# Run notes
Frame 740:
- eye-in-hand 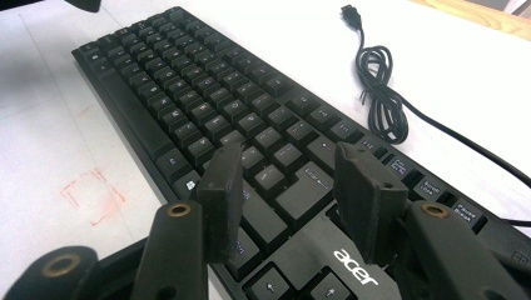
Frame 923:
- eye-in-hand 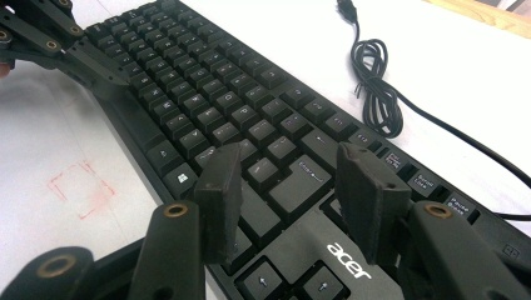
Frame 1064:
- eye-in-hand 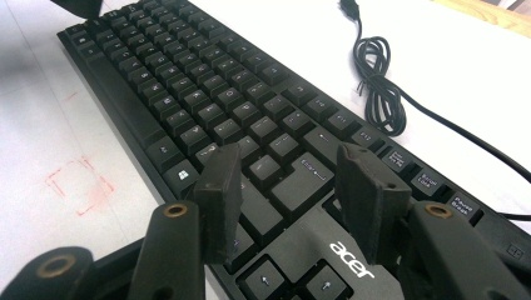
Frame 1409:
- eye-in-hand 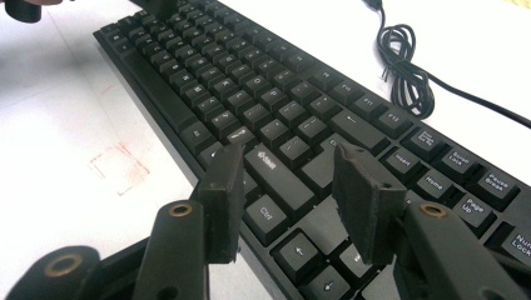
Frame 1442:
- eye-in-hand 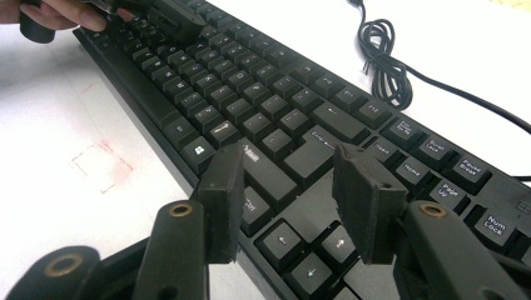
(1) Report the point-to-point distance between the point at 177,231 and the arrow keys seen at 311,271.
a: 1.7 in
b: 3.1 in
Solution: b
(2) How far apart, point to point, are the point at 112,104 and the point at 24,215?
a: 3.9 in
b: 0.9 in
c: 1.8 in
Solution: a
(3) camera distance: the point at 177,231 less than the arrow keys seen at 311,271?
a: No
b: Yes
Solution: b
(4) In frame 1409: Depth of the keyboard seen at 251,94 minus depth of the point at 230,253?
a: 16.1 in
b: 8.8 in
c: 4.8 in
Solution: c
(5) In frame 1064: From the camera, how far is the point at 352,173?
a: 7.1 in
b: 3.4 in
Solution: b
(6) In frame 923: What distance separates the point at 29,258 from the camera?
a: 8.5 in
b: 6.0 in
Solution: b
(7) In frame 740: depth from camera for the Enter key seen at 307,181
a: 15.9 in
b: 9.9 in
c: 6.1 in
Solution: c
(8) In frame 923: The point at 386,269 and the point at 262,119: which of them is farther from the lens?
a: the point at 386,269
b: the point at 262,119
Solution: b
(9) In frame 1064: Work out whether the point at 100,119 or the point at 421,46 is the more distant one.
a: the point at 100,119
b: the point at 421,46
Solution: b
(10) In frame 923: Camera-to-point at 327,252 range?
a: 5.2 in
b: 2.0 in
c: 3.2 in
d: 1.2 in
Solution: a
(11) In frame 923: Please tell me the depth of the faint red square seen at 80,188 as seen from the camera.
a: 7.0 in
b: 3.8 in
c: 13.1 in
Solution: a
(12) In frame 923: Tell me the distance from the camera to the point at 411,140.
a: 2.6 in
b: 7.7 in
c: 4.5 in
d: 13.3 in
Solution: b
